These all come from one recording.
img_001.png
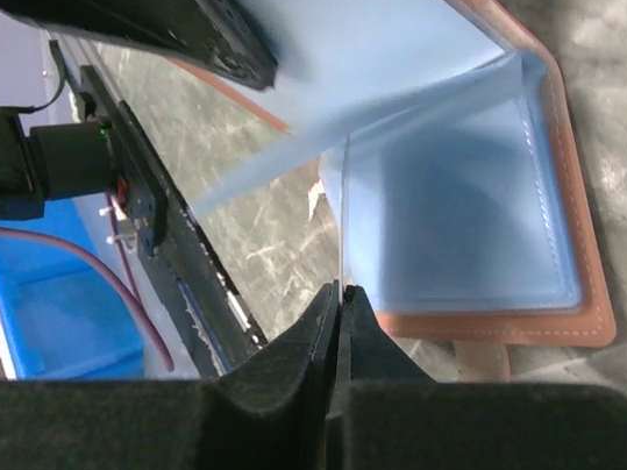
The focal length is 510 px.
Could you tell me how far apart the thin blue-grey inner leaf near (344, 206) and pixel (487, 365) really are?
81 mm
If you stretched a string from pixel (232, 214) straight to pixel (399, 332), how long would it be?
165 mm
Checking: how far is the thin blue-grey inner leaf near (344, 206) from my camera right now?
201 mm
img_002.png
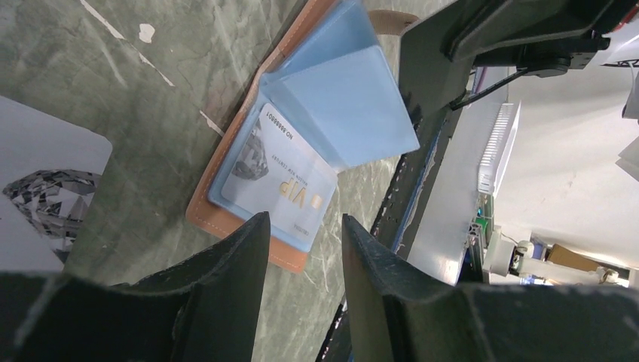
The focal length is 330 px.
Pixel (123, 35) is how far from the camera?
119 mm
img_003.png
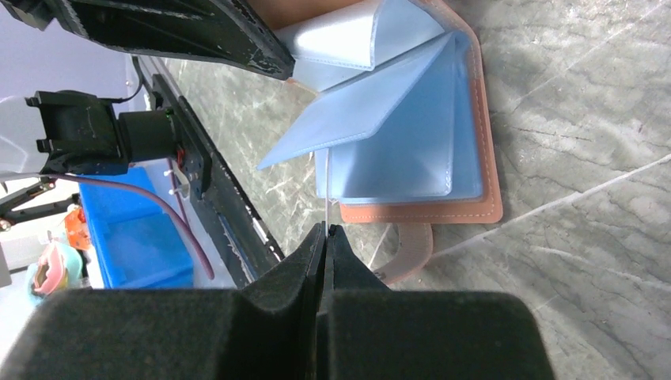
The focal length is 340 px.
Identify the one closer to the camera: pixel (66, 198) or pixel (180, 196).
Pixel (180, 196)
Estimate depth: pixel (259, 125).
294 mm
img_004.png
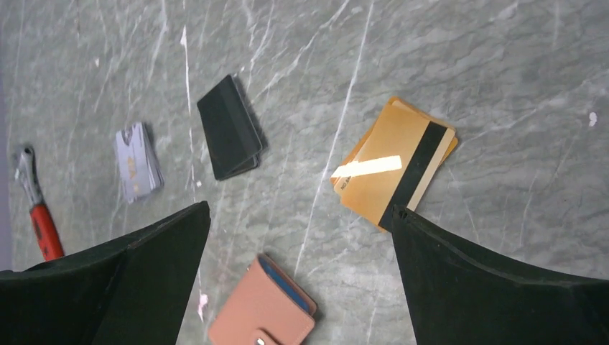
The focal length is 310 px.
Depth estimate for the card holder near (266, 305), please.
275 mm
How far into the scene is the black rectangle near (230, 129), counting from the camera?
305 mm
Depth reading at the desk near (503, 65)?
202 mm
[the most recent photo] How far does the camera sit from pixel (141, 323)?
91 mm
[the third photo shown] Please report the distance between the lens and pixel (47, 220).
1226 mm
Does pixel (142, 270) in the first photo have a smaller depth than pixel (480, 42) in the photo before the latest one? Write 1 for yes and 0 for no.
0
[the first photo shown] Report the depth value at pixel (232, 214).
315 mm
